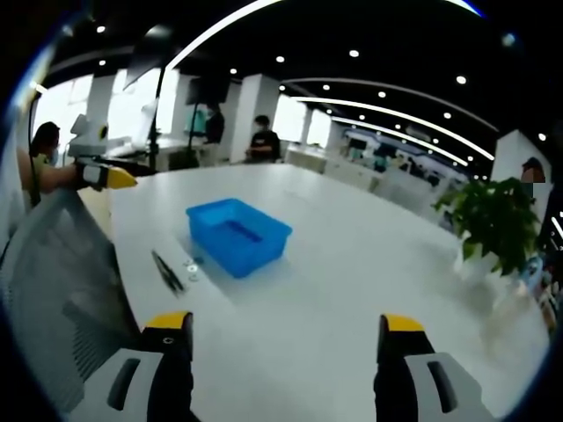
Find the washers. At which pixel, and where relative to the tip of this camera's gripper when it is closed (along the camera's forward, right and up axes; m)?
(192, 265), offset (0.141, -0.150, -0.002)

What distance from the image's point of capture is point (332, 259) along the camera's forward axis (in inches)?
13.98

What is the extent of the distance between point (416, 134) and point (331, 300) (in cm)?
551.2

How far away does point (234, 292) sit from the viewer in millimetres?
240

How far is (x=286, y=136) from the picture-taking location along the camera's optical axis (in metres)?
5.119

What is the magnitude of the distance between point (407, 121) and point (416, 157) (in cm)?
106.4

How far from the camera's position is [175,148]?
166.4 cm

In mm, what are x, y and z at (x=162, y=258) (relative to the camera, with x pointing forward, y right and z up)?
(260, -203, -56)

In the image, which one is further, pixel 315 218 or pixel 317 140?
pixel 317 140

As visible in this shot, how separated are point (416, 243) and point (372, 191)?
2368 millimetres

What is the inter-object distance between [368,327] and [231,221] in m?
0.337

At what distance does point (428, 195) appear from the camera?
121.8cm

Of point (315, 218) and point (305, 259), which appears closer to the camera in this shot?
point (305, 259)

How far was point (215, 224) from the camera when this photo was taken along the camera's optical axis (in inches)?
14.97

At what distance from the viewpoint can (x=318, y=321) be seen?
220 millimetres

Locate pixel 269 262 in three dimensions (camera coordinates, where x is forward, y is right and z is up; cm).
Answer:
(31.4, -2.5, -6.5)

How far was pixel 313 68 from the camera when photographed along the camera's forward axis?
2722 millimetres

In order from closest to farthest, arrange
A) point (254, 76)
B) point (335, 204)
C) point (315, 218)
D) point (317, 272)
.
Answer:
point (317, 272), point (315, 218), point (335, 204), point (254, 76)
